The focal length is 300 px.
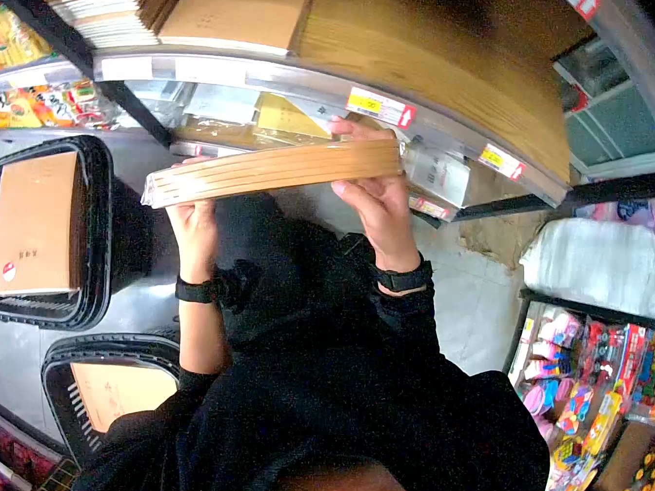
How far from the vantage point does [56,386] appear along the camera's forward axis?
1.363ft

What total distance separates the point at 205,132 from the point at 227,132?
2.42 inches

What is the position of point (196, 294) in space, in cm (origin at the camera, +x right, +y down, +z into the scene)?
(-14.7, 5.5, 31.5)

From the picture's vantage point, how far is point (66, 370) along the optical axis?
43.4 centimetres

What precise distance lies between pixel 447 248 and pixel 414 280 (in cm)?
79.8

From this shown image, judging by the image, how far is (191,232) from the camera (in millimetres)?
286

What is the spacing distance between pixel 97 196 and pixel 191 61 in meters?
0.296

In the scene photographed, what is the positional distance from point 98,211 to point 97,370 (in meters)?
0.331

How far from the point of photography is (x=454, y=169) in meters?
0.862

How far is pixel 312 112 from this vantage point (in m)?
0.689

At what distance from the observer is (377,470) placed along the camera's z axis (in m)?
0.426

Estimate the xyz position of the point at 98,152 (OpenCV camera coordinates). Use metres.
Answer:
(-0.415, -0.189, 0.424)

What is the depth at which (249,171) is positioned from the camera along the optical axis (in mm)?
205

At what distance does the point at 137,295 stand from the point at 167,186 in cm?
84.1

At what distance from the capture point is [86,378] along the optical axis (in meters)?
0.438

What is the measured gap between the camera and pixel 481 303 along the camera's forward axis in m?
1.148

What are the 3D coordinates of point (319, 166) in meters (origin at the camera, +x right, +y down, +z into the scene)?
(-0.005, -0.057, 0.213)
